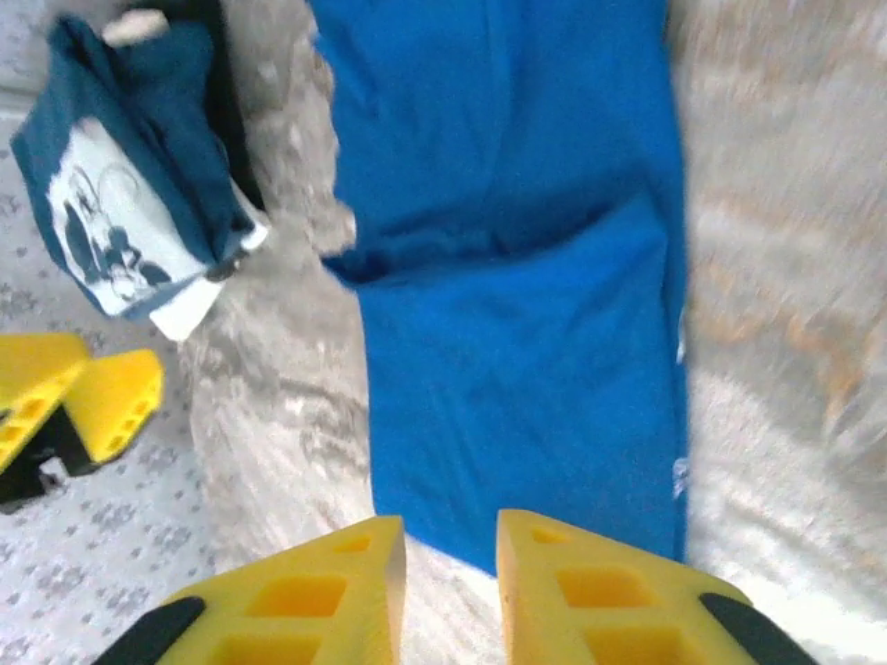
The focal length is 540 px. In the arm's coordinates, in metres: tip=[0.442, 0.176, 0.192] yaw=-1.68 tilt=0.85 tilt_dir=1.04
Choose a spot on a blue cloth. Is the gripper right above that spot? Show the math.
Blue cloth: at (509, 180)
Going straight down, the gripper lands at: (767, 375)
Error right in the picture ≈ -0.116 m
Error up in the picture ≈ 0.087 m
Picture right, in the arm's axes = (cos(yaw), sin(yaw)) = (cos(-1.68), sin(-1.68)) = (-0.109, -0.994)
Picture up, in the arm's axes = (-sin(yaw), cos(yaw)) = (0.994, -0.109)
Move = error right × picture right + error up × picture up = -0.116 × (-0.109, -0.994) + 0.087 × (0.994, -0.109) = (0.099, 0.106) m
Target = tip + move = (0.442, 0.176) + (0.099, 0.106) = (0.541, 0.282) m
Distance to move = √(0.099² + 0.106²) = 0.145 m
Lined up (within 0.02 m)? 0.145 ≥ 0.02, so no
